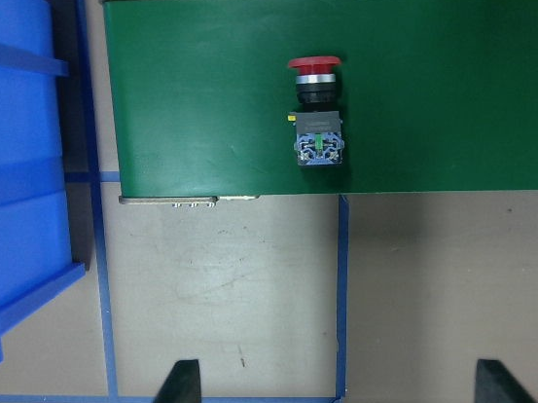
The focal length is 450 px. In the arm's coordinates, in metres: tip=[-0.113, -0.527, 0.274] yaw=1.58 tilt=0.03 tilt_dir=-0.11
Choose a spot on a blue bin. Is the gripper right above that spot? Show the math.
Blue bin: at (35, 268)
Spot straight below the gripper: (322, 223)
Error right in the picture ~ -0.246 m
Error up in the picture ~ -0.022 m
Picture right, in the arm's axes = (cos(yaw), sin(yaw)) = (cos(1.58), sin(1.58)) = (-0.009, 1.000)
Picture up, in the arm's axes = (-sin(yaw), cos(yaw)) = (-1.000, -0.009)
Move = error right * picture right + error up * picture up = -0.246 * (-0.009, 1.000) + (-0.022) * (-1.000, -0.009) = (0.024, -0.246) m
New position = tip + move = (-0.113, -0.527) + (0.024, -0.246) = (-0.089, -0.773) m
Distance to move = sqrt(0.024**2 + (-0.246)**2) = 0.247 m
Lined up (within 0.02 m)? 0.247 >= 0.02, so no
